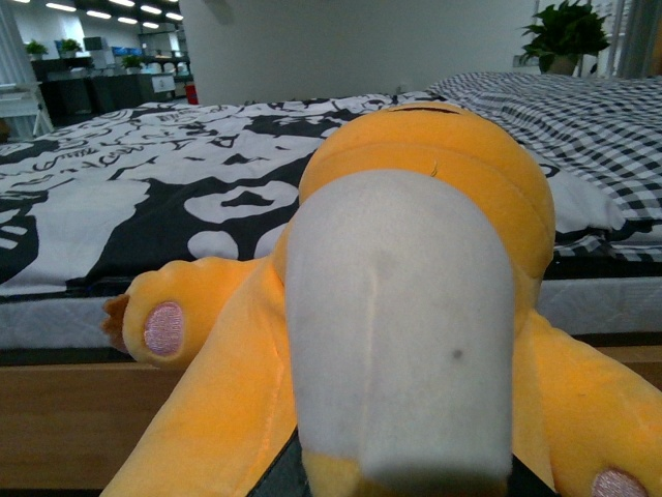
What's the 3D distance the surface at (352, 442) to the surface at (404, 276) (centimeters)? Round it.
Around 3 cm
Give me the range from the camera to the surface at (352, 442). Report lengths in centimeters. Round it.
Around 7 cm
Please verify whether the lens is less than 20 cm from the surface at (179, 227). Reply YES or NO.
NO
